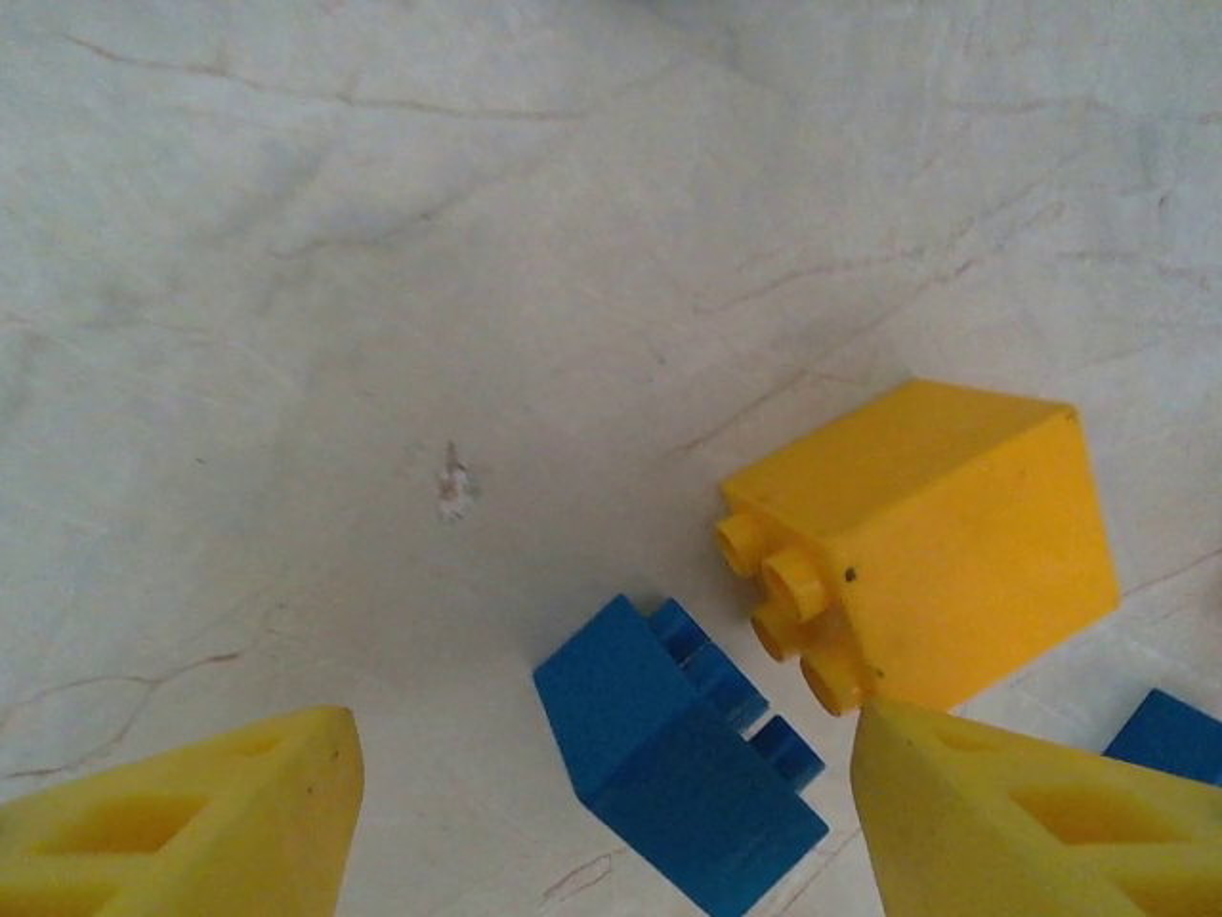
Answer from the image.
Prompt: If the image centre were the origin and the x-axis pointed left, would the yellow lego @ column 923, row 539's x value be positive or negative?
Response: negative

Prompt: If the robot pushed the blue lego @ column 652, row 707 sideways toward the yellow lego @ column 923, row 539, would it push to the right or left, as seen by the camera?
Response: right

